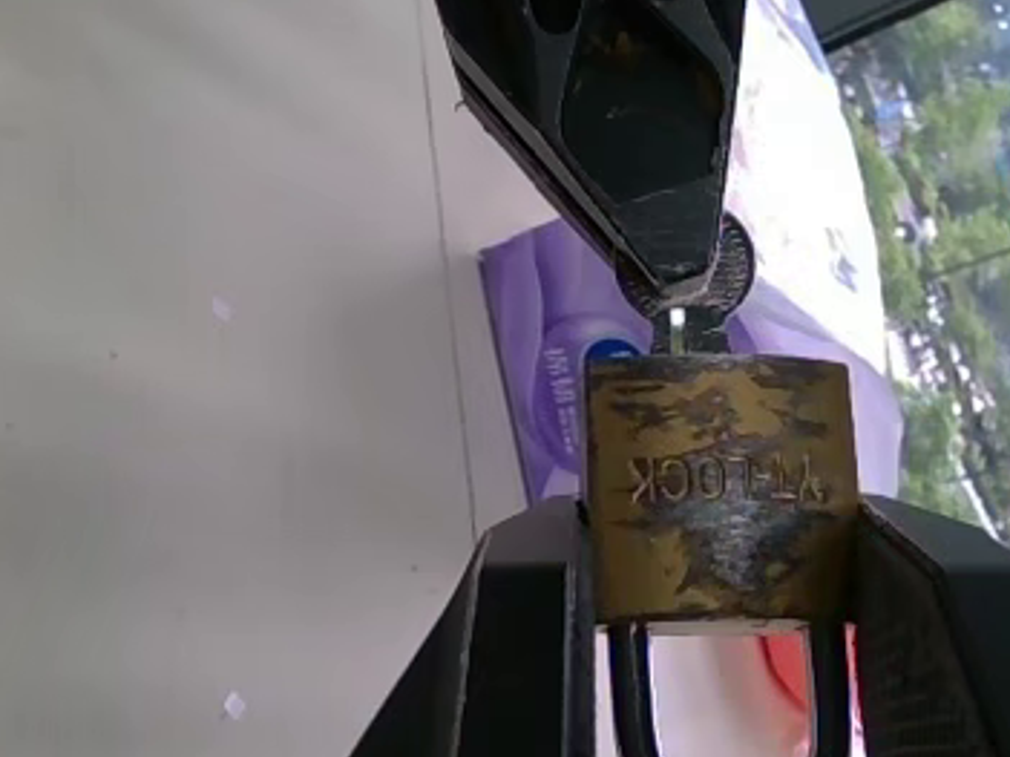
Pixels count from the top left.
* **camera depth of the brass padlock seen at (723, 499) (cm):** 10
